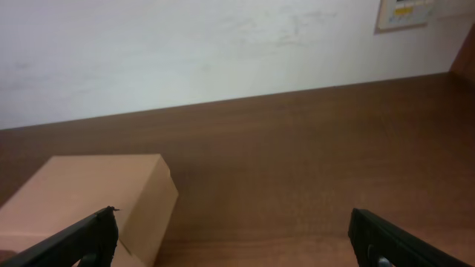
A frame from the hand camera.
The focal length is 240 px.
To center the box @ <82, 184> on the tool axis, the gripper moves 21.8 centimeters left and 13.5 centimeters down.
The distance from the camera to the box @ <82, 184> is 33.7 centimeters.
